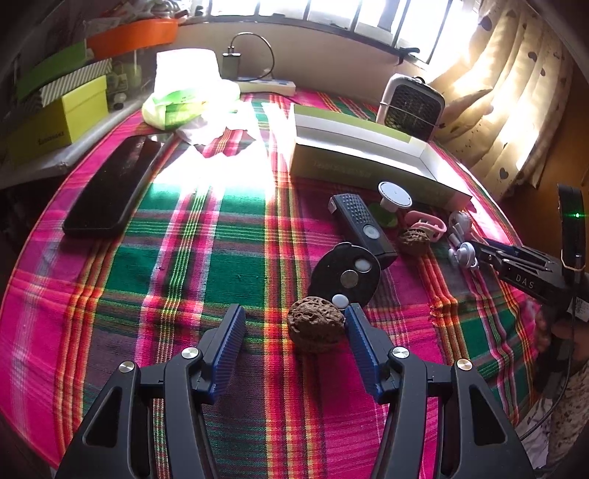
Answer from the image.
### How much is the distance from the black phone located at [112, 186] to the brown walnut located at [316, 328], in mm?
around 209 mm

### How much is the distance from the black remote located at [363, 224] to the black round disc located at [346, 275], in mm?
around 46 mm

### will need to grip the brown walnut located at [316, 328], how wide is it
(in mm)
around 29 mm

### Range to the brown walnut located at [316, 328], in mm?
around 106 mm

